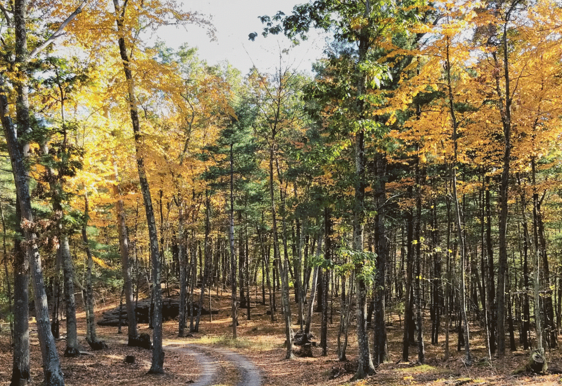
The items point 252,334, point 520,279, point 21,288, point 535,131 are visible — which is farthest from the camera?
point 252,334

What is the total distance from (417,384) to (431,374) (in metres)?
2.00

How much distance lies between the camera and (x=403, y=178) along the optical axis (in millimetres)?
21936

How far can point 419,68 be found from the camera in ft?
67.0

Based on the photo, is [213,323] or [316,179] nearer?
[316,179]

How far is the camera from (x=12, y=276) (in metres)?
32.1

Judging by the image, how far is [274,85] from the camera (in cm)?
2950

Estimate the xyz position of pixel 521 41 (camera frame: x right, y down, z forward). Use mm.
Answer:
(8143, -4980, 18871)

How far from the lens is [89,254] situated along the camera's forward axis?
90.8ft

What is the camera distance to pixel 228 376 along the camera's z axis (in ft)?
71.3

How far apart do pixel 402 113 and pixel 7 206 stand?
2127 centimetres

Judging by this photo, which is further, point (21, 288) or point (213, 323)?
point (213, 323)

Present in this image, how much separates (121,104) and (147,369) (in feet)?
38.1

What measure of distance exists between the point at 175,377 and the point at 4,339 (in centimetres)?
1391

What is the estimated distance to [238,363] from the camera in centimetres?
2627

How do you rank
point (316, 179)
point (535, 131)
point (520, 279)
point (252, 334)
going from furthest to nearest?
1. point (252, 334)
2. point (520, 279)
3. point (316, 179)
4. point (535, 131)

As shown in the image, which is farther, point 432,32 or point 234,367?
point 234,367

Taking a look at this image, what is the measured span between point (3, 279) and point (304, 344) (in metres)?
22.4

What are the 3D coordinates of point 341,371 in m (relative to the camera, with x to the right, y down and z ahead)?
(2.42, 7.25, 20.40)

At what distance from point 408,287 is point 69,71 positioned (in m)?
17.1

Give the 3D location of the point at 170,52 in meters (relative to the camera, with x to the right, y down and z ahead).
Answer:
(-6.57, -8.09, 32.20)

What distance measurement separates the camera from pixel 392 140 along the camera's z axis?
53.0 feet

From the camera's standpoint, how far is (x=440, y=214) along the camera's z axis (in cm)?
3188
